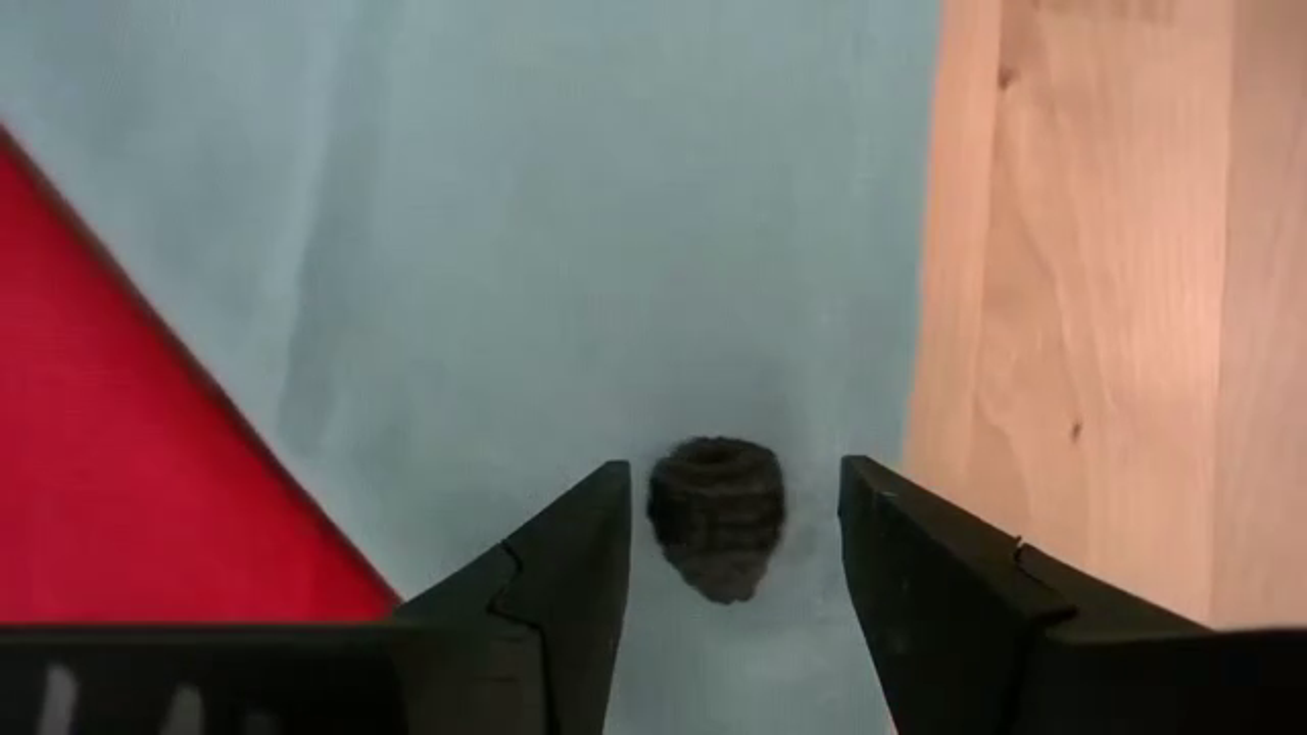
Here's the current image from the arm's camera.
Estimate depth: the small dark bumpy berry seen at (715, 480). Roughly 9.9 centimeters.
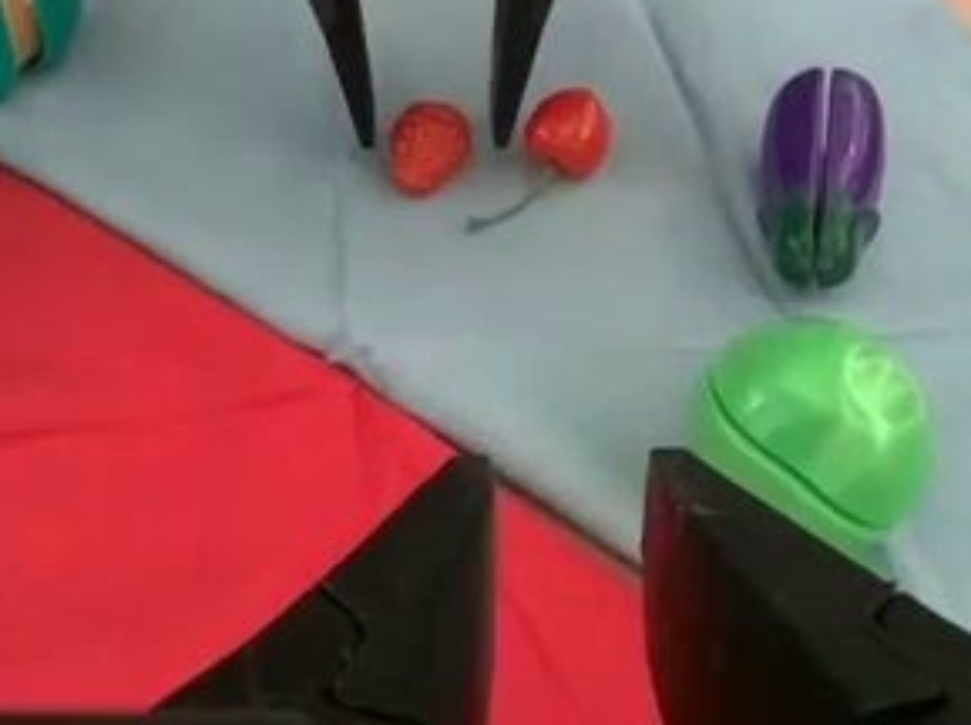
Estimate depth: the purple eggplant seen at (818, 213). Roughly 27.8 centimeters.
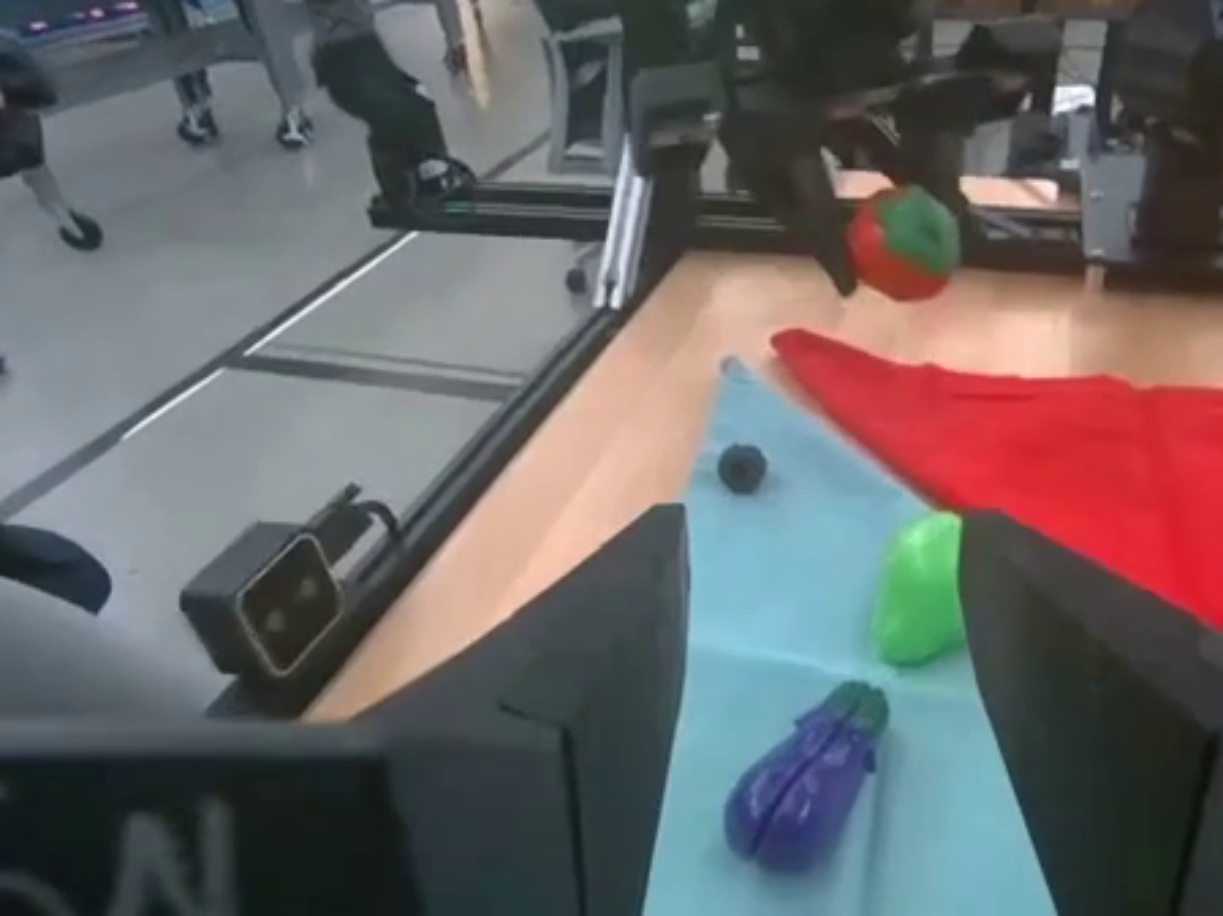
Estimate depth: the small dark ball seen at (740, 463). Roughly 43.2 centimeters.
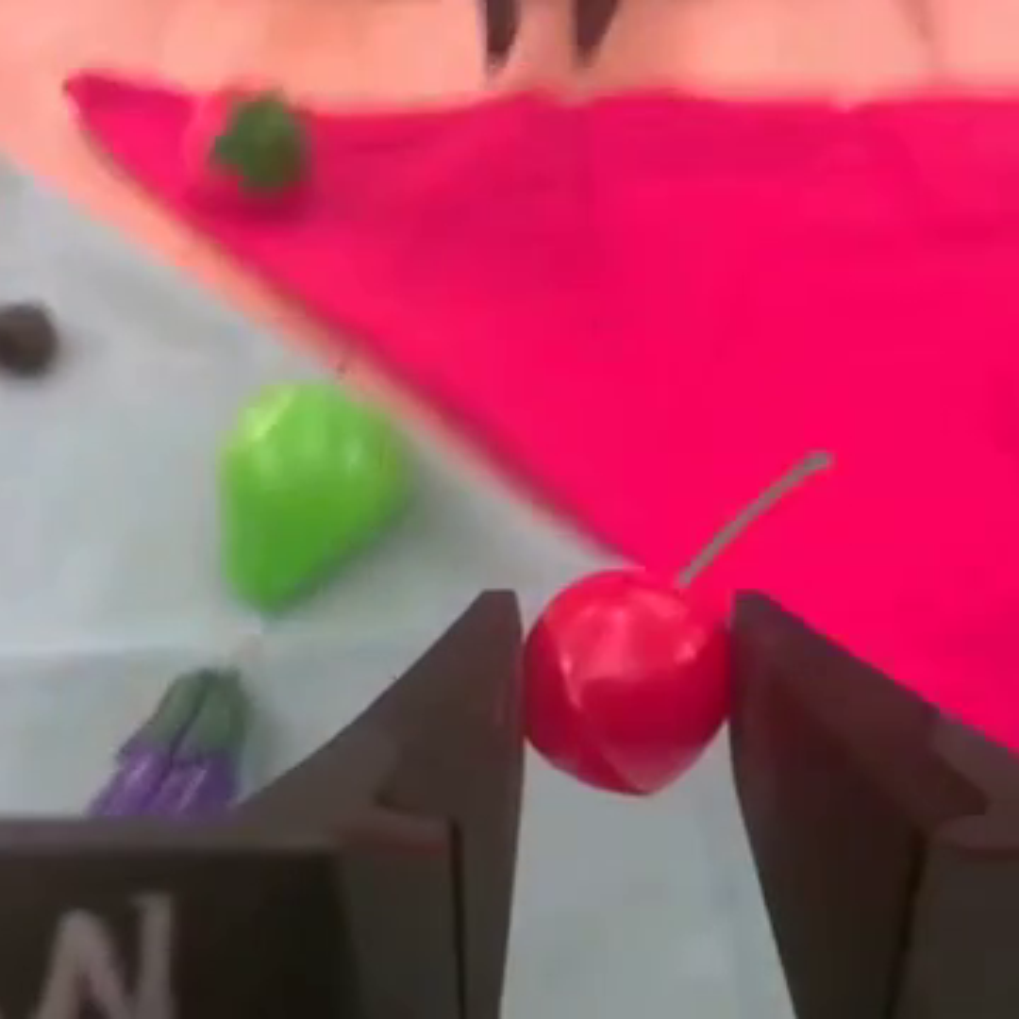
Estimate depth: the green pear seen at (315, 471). Roughly 23.9 centimeters.
